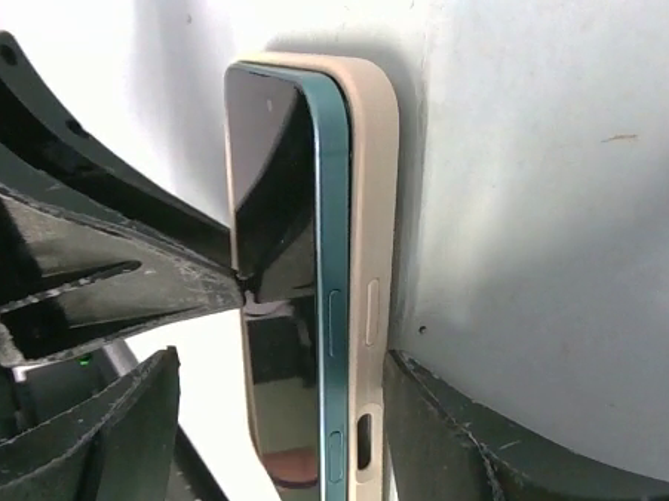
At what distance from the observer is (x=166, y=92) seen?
255 millimetres

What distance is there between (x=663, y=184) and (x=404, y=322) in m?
0.071

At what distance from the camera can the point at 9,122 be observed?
0.625ft

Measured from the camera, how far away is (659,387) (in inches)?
3.87

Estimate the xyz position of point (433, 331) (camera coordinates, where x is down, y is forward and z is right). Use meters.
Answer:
(0.020, 0.141, 0.024)

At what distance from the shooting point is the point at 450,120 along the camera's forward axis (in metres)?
0.125

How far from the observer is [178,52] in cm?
23.5

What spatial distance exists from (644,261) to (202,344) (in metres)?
0.221

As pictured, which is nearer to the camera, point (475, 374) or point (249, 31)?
point (475, 374)

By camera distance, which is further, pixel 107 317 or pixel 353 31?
pixel 107 317

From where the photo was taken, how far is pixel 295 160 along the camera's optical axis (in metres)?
0.133

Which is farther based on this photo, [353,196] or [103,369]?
[103,369]

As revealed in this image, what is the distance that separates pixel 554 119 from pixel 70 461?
0.314 ft

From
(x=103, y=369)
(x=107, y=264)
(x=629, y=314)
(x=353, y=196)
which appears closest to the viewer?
(x=629, y=314)

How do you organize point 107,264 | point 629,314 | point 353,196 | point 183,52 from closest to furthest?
1. point 629,314
2. point 353,196
3. point 107,264
4. point 183,52

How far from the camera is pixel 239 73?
0.159 metres

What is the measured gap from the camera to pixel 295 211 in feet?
0.453

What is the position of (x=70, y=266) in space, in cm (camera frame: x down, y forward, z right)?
(0.5, 18.4, -8.7)

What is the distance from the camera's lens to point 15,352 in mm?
184

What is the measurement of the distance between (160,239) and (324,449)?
0.276ft

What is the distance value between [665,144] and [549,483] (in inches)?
2.19

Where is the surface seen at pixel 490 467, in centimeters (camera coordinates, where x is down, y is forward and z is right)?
(2.8, 7.6, 2.0)

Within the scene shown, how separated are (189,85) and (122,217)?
2.99 inches
